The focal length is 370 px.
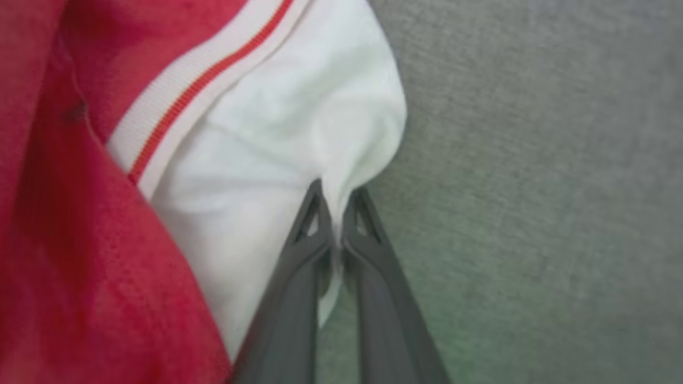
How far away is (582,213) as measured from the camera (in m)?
0.105

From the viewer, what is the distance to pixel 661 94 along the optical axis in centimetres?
10.5

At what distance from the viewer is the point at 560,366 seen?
10.7 centimetres

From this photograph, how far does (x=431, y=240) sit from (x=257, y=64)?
0.228 ft

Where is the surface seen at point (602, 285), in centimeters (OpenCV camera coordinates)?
(7.6, 2.7, 10.6)

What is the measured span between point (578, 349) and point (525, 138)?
63 millimetres

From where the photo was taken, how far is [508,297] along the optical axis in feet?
0.348

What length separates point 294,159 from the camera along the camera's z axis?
100mm

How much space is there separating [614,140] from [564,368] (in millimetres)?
68

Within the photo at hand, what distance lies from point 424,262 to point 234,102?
70 mm

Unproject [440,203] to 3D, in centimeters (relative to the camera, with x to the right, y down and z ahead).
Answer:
(2.8, 0.3, 10.5)

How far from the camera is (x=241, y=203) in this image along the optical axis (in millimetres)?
99

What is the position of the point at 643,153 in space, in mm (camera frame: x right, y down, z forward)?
(89, -11, 105)

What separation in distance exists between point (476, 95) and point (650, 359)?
0.093 m

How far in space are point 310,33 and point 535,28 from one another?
66mm

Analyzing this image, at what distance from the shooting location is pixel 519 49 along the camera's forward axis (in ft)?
0.341

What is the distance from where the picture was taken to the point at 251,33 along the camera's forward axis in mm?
98

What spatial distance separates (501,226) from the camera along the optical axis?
0.345ft
